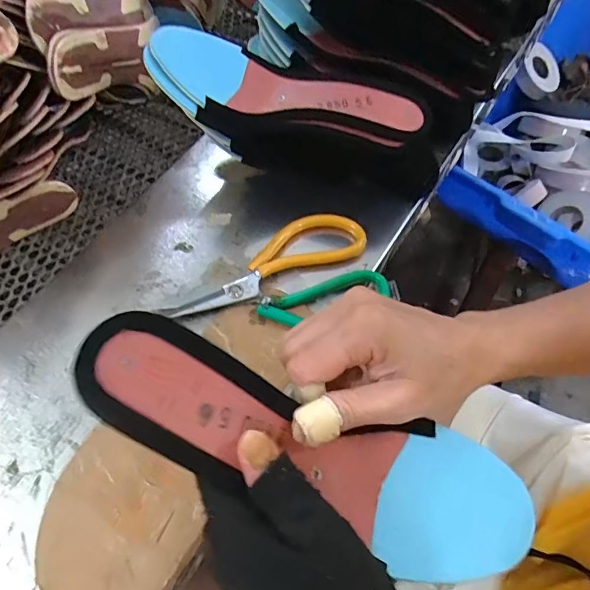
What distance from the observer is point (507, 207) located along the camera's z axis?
1.727 ft

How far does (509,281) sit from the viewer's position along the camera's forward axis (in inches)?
45.34

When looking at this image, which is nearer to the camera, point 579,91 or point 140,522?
point 140,522

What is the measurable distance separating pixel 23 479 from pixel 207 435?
0.197 m

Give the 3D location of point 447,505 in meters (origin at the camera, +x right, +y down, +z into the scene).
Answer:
(0.078, 0.107, 0.230)

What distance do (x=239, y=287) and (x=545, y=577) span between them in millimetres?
296

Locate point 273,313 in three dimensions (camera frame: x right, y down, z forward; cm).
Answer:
(-1.7, 1.5, 35.6)

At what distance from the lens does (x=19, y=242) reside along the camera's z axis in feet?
1.474

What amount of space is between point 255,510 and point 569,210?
646mm

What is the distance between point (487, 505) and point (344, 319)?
118 millimetres

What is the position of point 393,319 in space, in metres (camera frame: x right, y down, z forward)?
(0.050, 0.013, 0.232)

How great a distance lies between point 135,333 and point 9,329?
0.240m

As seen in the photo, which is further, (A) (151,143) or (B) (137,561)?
(A) (151,143)

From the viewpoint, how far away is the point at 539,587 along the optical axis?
0.300 m

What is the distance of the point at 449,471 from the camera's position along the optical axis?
236 millimetres

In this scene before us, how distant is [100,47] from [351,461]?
16.14 inches

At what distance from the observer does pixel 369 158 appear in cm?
39.7

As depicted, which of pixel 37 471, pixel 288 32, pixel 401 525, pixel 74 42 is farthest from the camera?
pixel 288 32

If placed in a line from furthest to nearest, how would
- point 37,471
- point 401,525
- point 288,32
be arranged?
point 288,32, point 37,471, point 401,525

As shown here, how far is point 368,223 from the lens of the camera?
44.8 cm

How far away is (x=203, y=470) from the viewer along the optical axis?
19.7 cm

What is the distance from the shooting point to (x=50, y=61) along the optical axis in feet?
1.188

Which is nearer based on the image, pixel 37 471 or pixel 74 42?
pixel 37 471
